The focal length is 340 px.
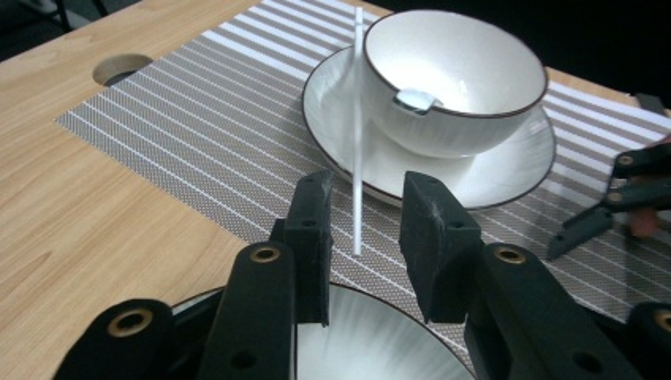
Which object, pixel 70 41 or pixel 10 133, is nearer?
pixel 10 133

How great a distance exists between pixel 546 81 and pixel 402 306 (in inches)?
6.19

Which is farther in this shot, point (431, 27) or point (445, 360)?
point (431, 27)

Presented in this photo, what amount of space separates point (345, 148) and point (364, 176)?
2.8 centimetres

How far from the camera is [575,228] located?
189 mm

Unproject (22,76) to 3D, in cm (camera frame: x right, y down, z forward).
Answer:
(-25.5, -9.3, 27.9)

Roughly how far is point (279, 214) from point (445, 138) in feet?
0.360

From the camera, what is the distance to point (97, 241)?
19.8 cm

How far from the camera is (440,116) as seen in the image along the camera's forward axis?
0.180m

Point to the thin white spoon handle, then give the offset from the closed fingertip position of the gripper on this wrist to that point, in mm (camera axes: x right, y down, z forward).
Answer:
(358,143), offset (4, -36, 96)

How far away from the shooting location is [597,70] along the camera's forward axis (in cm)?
102.7

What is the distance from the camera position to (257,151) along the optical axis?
24.9 centimetres

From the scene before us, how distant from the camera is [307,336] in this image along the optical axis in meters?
0.159

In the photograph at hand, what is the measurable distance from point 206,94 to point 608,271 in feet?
1.029

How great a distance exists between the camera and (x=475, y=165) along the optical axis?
0.808 feet

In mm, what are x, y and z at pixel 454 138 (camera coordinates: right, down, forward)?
(67, -29, 192)

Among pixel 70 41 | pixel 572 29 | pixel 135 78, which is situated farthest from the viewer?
pixel 572 29

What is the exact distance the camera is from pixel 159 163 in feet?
0.773
